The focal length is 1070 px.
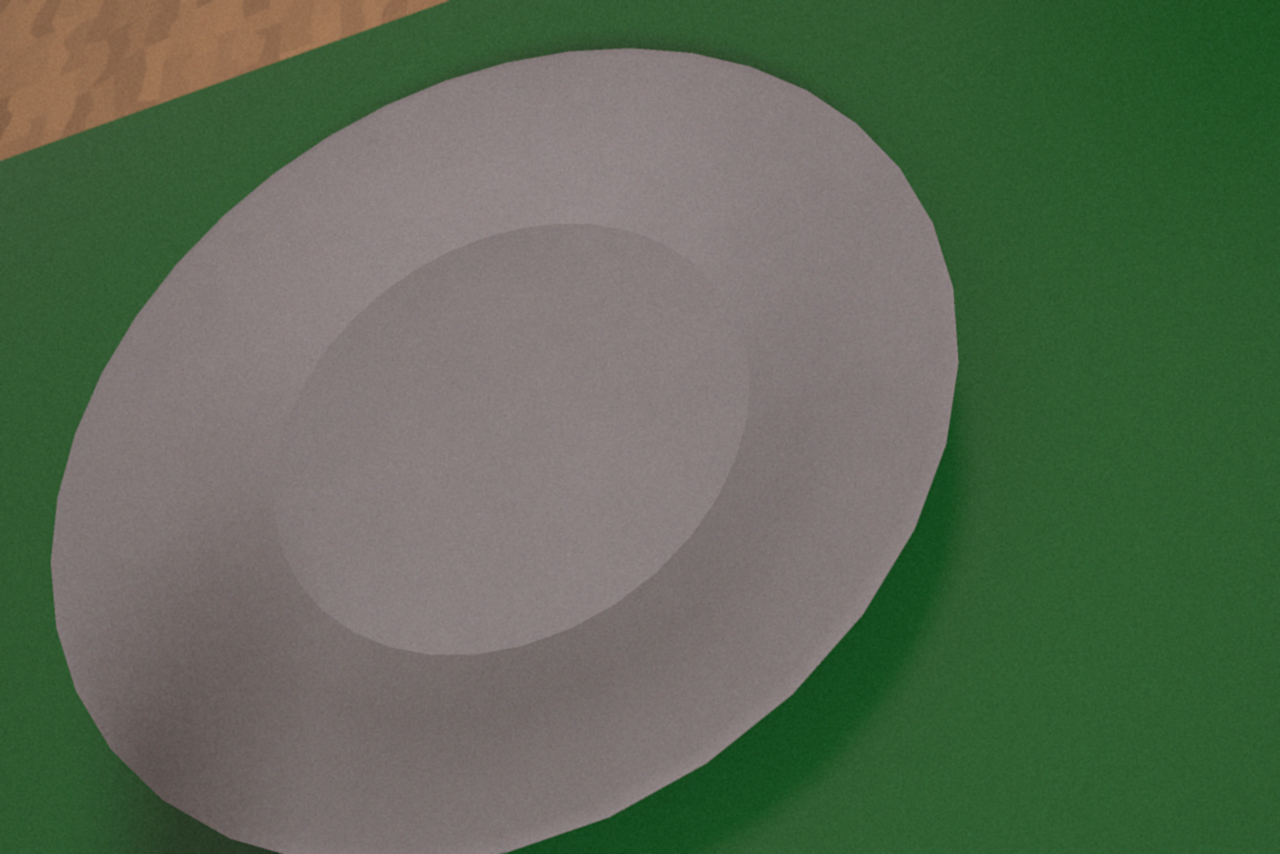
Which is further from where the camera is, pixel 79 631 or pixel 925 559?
pixel 79 631

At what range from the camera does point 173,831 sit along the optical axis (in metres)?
0.22

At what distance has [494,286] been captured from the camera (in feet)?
0.89

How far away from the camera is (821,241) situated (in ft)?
0.78

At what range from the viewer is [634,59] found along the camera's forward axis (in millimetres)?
276

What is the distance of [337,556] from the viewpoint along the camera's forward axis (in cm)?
24.0

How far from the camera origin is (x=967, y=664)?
193 millimetres

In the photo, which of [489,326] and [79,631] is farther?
[489,326]

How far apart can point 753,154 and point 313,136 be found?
0.15m

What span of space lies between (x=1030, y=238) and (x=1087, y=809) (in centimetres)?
12.3

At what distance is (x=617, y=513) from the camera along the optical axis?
0.740 feet

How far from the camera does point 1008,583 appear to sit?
198 millimetres

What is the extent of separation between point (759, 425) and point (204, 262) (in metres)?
0.16

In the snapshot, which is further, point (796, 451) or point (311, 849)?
point (796, 451)

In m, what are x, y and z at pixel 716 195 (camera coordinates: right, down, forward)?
(0.018, -0.056, 0.259)

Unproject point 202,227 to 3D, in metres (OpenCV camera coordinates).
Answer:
(-0.133, -0.061, 0.327)

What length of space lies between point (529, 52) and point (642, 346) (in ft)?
0.42
